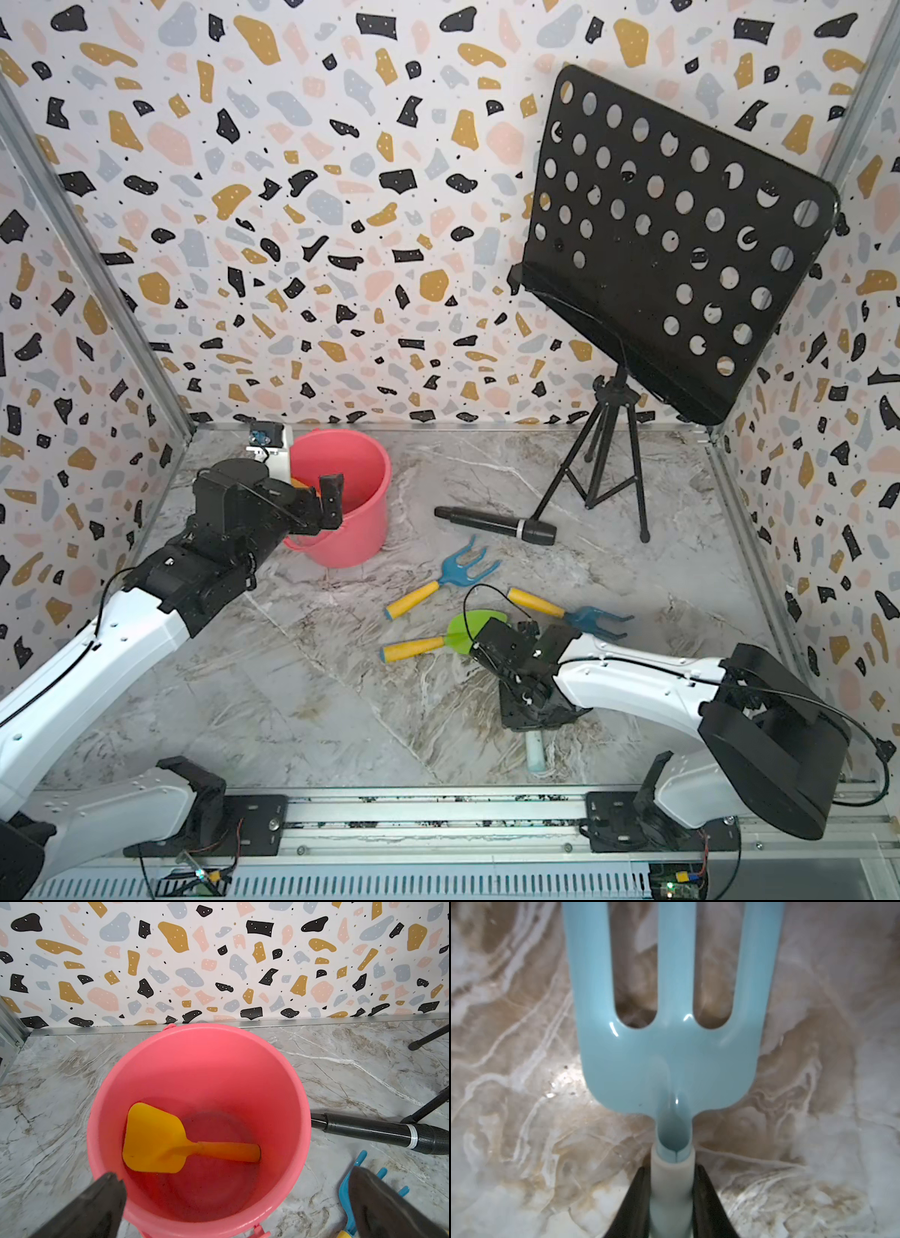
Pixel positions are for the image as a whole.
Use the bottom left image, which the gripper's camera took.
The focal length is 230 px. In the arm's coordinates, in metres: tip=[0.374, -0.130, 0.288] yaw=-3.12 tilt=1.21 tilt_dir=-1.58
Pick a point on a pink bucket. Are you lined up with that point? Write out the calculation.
Pink bucket: at (206, 1065)
Where the gripper would land, going straight down: (224, 1223)
Gap right in the image ≈ -0.029 m
Gap up in the image ≈ 0.182 m
Image right, in the arm's axes = (cos(yaw), sin(yaw)) = (cos(-3.12), sin(-3.12)) = (-1.000, -0.022)
Image up, in the arm's axes = (-sin(yaw), cos(yaw)) = (0.022, -1.000)
Move = gap right × image right + gap up × image up = -0.029 × (-1.000, -0.022) + 0.182 × (0.022, -1.000) = (0.033, -0.181) m
New position = tip + move = (0.374, -0.130) + (0.033, -0.181) = (0.407, -0.311) m
Distance to move = √(0.033² + (-0.181)²) = 0.184 m
Lined up (within 0.02 m)? 0.184 ≥ 0.02, so no
